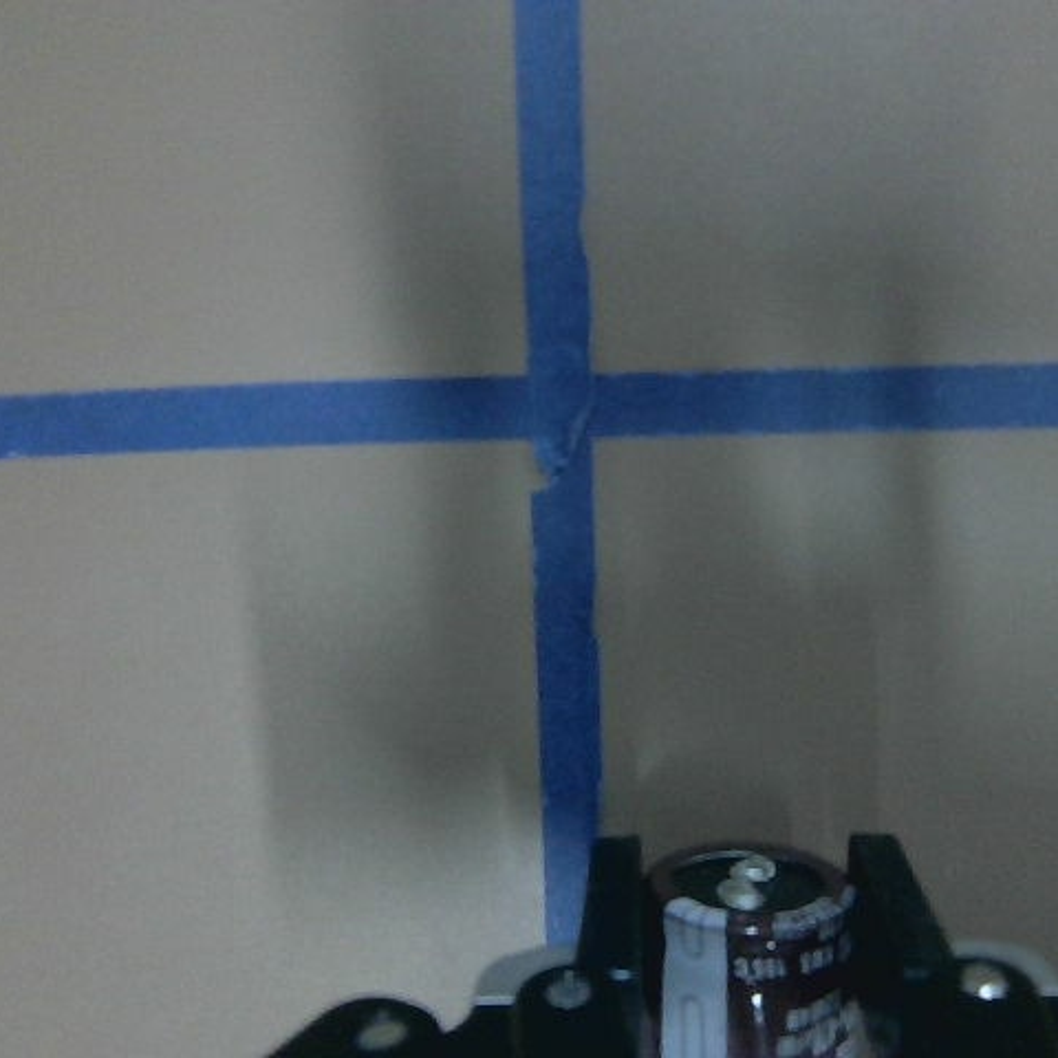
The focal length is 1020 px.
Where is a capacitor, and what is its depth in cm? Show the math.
Pixel: (757, 937)
Edges: (657, 951), (849, 951)
Span in pixels = 849 − 657 = 192 px
Actual span ≈ 2.6 cm
Distance from the camera = focal length × actual span ÷ span in pixels = 1020 × 2.6 ÷ 192 = 13.8 cm
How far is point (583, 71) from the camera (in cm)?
15.9
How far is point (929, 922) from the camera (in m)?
0.130
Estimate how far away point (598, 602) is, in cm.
16.7
